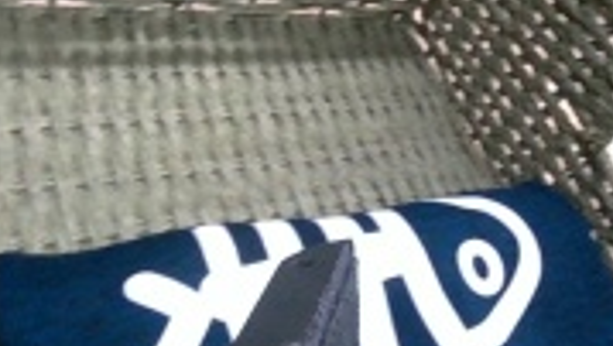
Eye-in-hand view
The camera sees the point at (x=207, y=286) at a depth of 22.0 cm.
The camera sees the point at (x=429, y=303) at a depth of 23.2 cm.
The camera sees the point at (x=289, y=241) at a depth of 23.3 cm.
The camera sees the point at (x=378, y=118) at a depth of 36.2 cm.
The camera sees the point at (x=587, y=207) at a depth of 29.3 cm.
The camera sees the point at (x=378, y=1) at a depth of 39.8 cm.
